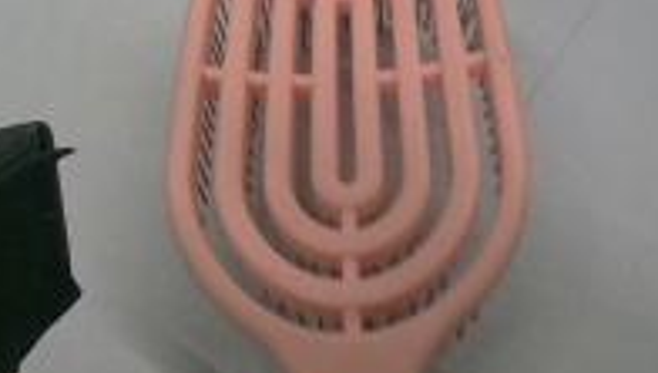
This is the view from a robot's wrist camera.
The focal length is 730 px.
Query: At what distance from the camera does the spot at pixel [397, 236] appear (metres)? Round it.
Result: About 0.14 metres.
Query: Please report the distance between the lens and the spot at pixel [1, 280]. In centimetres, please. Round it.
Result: About 8 centimetres.
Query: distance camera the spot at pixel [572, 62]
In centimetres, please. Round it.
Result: About 20 centimetres.
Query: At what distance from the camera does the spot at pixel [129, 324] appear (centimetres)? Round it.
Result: About 17 centimetres.
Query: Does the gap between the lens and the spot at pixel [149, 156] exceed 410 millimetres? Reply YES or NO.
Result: NO.
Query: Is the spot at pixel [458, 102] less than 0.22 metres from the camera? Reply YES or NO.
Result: YES.
